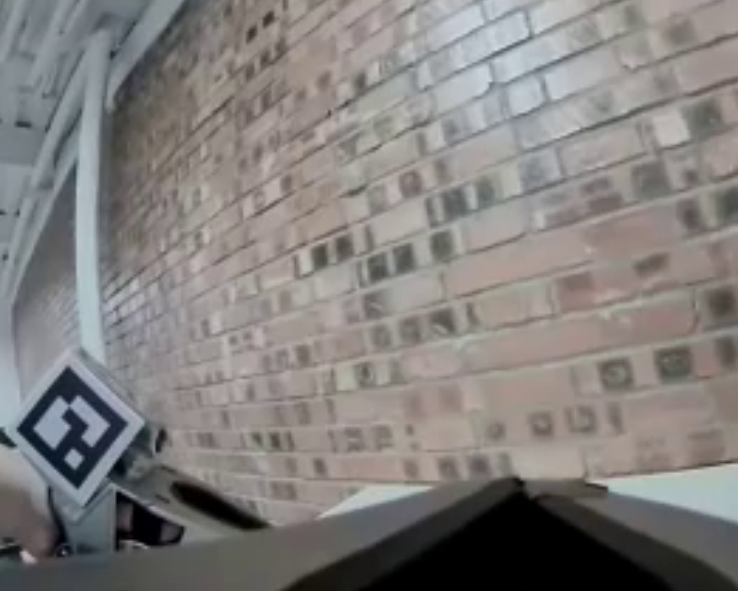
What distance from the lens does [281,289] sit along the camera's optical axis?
38.47 inches

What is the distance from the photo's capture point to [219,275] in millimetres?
1170

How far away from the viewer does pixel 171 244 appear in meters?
1.391

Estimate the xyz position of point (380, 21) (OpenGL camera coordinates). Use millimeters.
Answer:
(-7, 537, -767)

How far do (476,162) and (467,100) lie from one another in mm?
109

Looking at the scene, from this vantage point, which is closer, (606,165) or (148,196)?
(606,165)

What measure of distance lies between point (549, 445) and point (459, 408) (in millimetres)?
159

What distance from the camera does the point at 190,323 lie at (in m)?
1.301

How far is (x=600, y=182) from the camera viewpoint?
49.5 cm

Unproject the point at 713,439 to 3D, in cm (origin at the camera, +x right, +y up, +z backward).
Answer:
(41.7, -19.7, -40.6)

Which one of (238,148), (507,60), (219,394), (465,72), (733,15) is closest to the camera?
(733,15)

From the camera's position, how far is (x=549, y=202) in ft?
1.798

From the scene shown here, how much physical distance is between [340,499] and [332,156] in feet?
2.294

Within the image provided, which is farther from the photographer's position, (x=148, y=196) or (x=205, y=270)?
(x=148, y=196)

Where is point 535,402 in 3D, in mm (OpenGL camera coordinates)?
(234, -161, -579)

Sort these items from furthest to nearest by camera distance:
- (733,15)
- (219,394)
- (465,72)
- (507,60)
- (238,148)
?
1. (219,394)
2. (238,148)
3. (465,72)
4. (507,60)
5. (733,15)

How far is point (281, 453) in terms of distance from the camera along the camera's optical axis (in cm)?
102.0

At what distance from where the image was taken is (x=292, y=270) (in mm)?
946

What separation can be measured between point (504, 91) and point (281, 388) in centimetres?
77.2

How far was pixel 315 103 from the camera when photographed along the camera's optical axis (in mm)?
894

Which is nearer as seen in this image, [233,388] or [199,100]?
[233,388]

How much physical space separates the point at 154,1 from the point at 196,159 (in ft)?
3.215

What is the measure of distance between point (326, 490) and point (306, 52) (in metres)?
0.960
